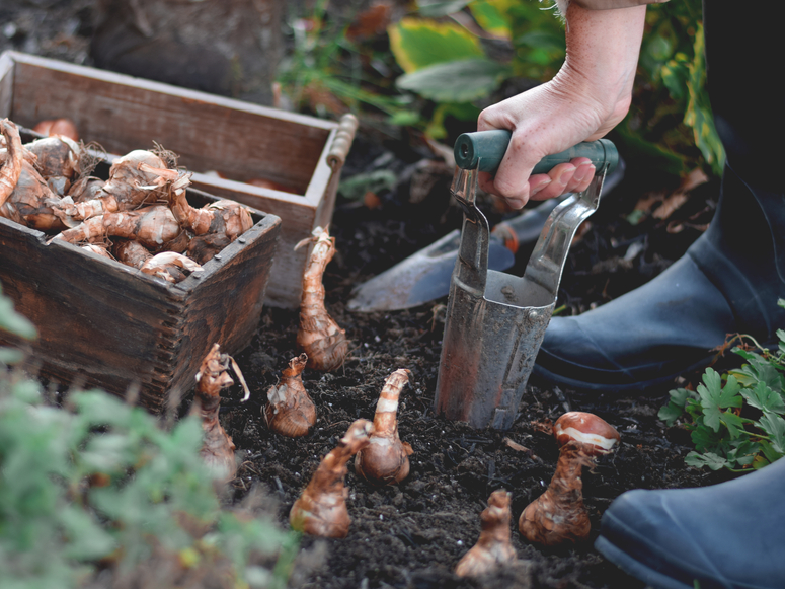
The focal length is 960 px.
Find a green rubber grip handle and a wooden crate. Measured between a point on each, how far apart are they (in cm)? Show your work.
Green rubber grip handle: at (500, 140), depth ≈ 67.5 cm
Wooden crate: at (60, 288), depth ≈ 69.5 cm
Offset across the image ≈ 33.4 cm
Depth offset = 69.5 − 67.5 = 2.0 cm
Straight-line distance = √(offset across the image² + depth offset²) = √(33.4² + 2.0²) = 33.5 cm
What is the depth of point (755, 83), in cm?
72.7
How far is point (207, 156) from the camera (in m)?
1.007
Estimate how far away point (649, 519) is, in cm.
61.1
